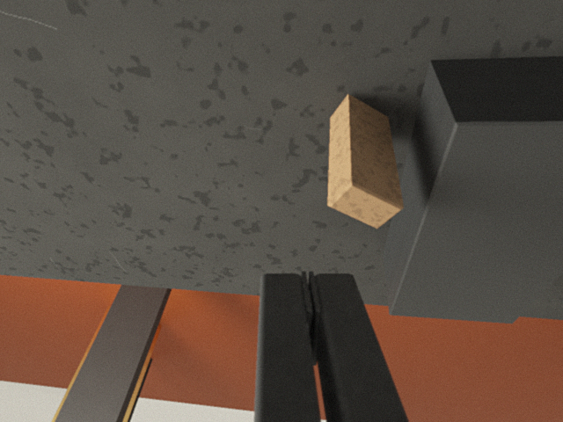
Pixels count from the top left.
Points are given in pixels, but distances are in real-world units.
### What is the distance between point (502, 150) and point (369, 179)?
4cm

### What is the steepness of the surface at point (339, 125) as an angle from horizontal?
90 degrees

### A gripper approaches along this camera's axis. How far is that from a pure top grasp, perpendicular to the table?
48 degrees

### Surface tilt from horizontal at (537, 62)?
90 degrees

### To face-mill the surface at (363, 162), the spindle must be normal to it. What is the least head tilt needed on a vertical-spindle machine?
90 degrees

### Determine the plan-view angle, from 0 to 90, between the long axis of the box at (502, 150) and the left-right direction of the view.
85 degrees

